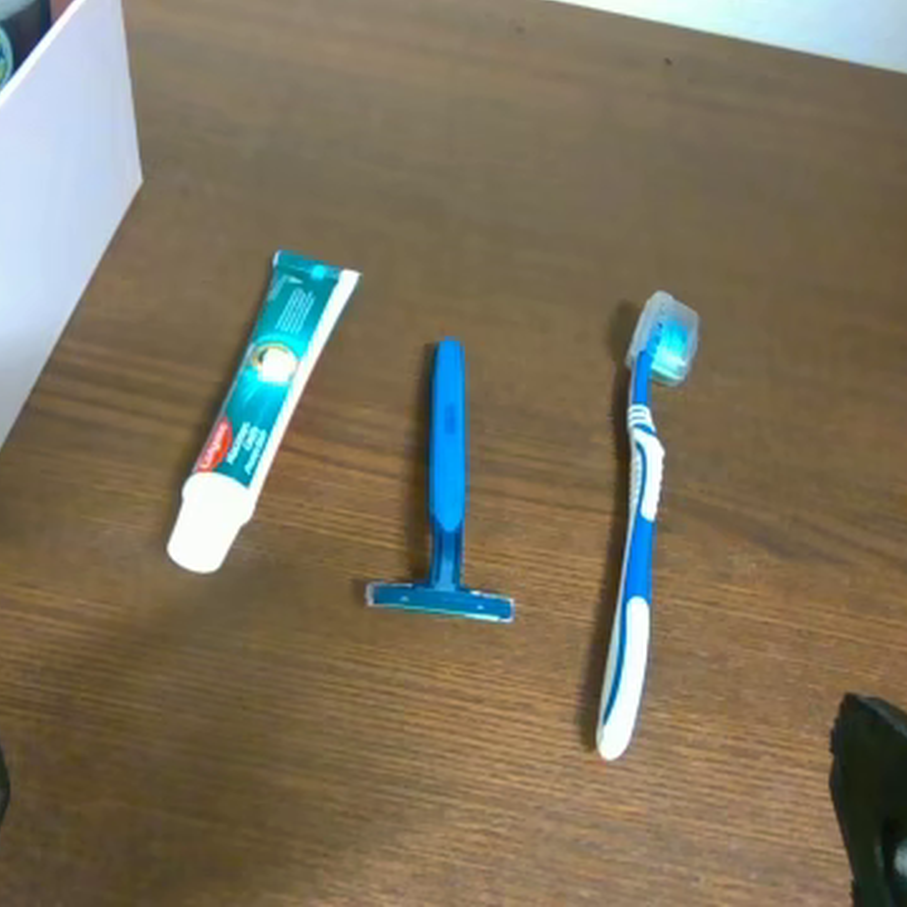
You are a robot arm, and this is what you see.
<question>Poking the handle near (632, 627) so it moves away from the image's vertical centre line: left or right side?</question>
<answer>Left.</answer>
<question>Which vertical rule-of-thirds line is the handle farther from: left or right?</question>
<answer>Left.</answer>
